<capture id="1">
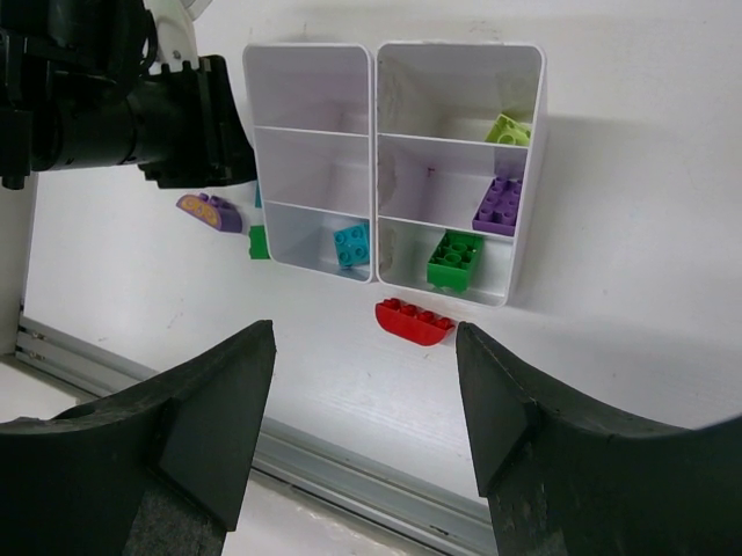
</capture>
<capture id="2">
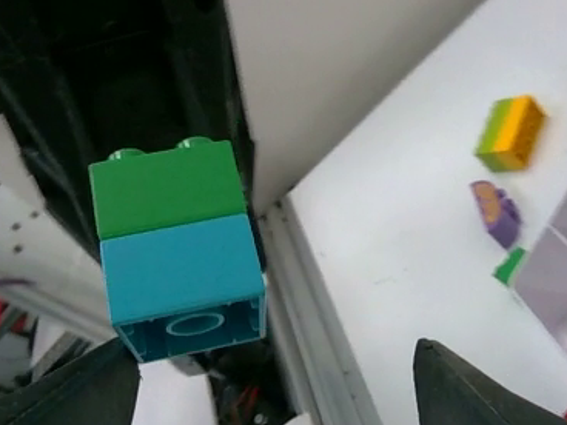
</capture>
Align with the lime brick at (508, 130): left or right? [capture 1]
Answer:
Right
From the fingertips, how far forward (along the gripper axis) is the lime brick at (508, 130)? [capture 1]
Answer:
Approx. 233 millimetres
